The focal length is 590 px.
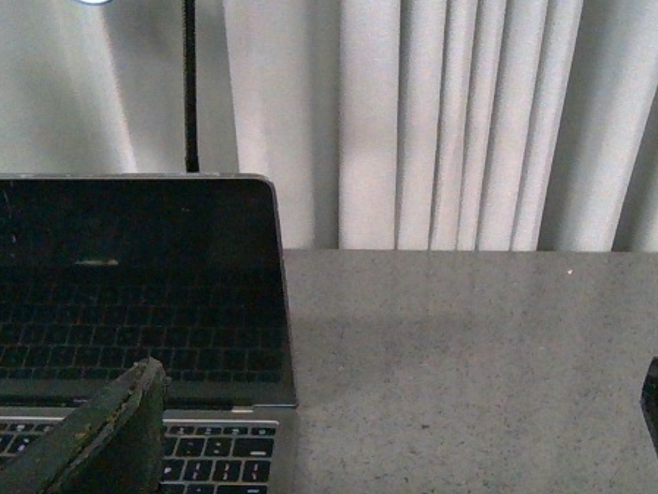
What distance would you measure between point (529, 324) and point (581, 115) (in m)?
0.221

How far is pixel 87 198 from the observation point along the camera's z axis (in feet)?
0.997

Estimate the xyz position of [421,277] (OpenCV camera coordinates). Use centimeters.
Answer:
(9.3, 3.1, 58.8)

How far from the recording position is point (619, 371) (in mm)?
464

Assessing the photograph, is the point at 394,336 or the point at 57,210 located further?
the point at 394,336

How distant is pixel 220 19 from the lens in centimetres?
53.5

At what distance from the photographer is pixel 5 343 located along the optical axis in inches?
15.59

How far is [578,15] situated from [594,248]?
0.849 feet

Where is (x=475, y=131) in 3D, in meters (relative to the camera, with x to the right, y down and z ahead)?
(0.140, -0.111, 0.554)

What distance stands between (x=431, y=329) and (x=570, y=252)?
21.1 centimetres

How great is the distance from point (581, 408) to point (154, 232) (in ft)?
1.085

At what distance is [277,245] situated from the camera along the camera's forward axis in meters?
0.321

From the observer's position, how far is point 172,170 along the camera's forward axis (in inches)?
24.11

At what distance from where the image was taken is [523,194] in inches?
23.43

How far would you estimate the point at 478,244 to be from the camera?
2.075ft

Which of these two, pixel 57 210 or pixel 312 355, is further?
pixel 312 355
